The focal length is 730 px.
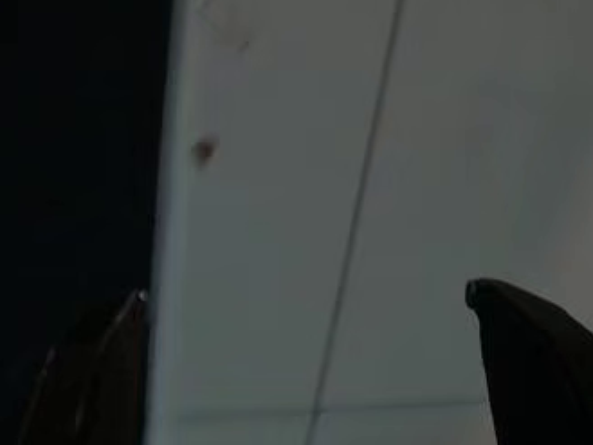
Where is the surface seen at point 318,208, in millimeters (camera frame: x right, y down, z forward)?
(21, -15, 732)

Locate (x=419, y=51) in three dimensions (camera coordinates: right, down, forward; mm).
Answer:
(115, -161, 692)

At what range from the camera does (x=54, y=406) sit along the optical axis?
7.7 centimetres

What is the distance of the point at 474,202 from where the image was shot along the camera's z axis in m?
0.79

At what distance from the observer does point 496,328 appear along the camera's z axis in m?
0.11

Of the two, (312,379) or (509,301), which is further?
(312,379)

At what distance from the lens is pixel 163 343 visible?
74.5cm

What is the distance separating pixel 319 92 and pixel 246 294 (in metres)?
0.22

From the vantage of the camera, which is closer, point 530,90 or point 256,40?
point 256,40

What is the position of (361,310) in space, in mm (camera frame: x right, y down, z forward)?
(69, 95, 801)

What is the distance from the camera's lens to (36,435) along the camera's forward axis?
0.242ft

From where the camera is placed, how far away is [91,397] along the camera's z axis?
0.08 meters

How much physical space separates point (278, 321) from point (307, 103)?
0.24 m

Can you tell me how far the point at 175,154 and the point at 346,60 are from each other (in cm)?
17.9

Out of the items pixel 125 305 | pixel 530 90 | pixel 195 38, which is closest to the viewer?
pixel 125 305

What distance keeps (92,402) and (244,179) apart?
0.62m

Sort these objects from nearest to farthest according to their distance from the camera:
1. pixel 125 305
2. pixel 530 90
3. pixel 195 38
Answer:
pixel 125 305 → pixel 195 38 → pixel 530 90

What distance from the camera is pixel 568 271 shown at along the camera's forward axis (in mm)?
859

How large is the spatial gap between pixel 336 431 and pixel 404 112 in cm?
38.2

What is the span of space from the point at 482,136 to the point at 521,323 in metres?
0.69

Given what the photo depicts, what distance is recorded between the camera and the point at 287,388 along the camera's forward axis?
816 mm

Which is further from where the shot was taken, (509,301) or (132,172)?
(132,172)

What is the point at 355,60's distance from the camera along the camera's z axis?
2.210ft
